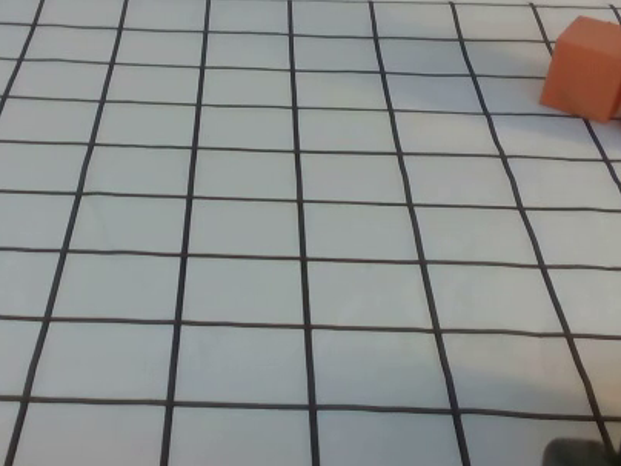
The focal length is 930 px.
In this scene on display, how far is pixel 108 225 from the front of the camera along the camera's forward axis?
34.8 centimetres

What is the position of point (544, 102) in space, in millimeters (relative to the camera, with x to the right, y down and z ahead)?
(109, -61, 447)

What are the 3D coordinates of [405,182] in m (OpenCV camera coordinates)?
(0.039, -0.021, 0.387)

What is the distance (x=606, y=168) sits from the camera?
1.335ft

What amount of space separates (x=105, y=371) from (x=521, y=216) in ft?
0.58

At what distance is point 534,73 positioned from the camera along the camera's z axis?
0.47 meters

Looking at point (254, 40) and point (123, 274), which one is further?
point (254, 40)

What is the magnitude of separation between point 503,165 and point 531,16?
0.15m

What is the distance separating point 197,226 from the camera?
352 millimetres

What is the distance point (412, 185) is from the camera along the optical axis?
1.266ft

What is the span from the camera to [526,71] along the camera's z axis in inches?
18.47

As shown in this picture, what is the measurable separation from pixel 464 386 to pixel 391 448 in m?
0.04

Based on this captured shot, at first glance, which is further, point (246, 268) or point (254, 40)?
point (254, 40)

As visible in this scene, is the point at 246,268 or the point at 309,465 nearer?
the point at 309,465

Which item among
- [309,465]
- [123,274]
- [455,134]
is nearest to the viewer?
[309,465]

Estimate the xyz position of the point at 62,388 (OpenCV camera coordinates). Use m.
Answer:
(-0.076, 0.048, 0.283)

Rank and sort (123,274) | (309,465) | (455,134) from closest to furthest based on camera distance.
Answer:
(309,465), (123,274), (455,134)

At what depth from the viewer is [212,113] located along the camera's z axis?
1.367 ft

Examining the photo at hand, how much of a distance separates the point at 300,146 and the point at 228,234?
69mm

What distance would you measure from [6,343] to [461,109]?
236 mm

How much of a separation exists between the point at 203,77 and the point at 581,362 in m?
0.22

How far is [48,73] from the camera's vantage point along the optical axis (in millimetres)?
432

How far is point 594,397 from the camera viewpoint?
0.991ft
